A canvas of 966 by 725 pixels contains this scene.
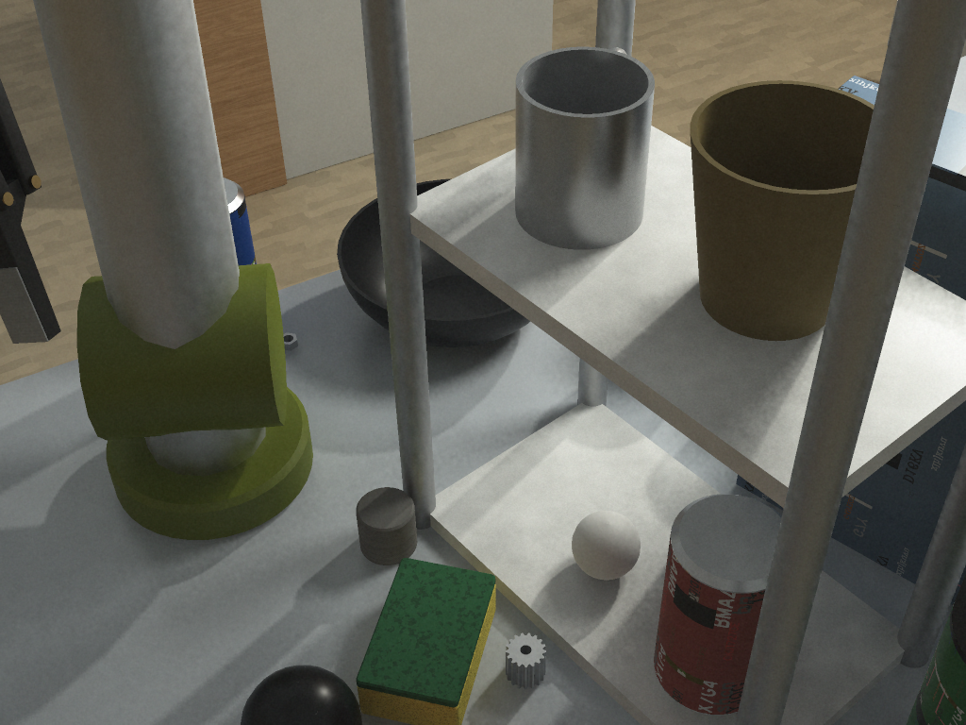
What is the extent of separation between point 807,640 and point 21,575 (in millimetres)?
498

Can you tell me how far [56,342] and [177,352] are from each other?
5.217 feet

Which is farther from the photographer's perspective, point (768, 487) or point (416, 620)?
point (416, 620)

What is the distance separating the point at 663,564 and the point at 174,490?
32.0 cm

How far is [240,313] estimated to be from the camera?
29.80 inches

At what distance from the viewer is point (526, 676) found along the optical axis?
2.395 ft

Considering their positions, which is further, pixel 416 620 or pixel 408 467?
pixel 408 467

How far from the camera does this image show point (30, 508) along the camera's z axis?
85.0 centimetres

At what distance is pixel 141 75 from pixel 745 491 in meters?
0.475

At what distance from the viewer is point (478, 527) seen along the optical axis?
0.815 m

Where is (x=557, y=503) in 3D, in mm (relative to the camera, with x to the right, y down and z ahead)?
(49, 94, 829)

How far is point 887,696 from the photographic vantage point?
28.84 inches

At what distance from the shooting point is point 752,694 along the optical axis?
59.0cm

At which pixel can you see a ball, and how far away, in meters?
(606, 545), 0.754 meters

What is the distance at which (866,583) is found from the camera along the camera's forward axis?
2.601 feet

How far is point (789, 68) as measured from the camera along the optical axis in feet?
9.532

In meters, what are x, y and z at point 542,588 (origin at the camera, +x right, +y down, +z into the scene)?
(0.037, 0.141, 0.778)

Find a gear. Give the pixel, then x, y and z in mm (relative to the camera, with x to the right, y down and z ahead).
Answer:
(525, 661), at (25, 174, 727)

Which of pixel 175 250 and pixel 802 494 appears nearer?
pixel 802 494
